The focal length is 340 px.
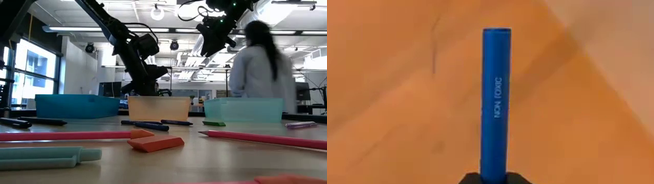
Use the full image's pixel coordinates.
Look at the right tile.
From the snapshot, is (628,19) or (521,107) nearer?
(521,107)

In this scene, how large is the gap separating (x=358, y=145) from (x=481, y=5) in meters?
0.093

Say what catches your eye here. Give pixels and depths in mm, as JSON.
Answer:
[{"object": "blue crayon", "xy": [495, 97], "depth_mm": 95}]

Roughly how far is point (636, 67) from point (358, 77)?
14.9 cm

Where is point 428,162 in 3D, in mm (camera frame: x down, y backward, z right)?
(32, -152, -29)

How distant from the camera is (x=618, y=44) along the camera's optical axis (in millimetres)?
199

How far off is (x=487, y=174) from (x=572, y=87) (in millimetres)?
102

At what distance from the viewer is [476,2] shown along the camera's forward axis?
0.181 meters

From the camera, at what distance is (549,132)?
17.4 cm

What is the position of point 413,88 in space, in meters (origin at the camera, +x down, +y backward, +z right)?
(-0.001, -0.159, -0.036)

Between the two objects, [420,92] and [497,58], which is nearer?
[497,58]

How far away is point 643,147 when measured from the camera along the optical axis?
18.9 cm

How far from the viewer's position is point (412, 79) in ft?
0.525

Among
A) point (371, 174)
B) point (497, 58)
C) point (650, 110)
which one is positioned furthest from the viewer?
point (650, 110)

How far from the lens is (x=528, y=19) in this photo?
0.188m

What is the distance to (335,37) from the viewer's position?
0.154 metres

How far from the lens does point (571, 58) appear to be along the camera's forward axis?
0.189 meters

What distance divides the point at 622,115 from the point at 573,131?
32 mm
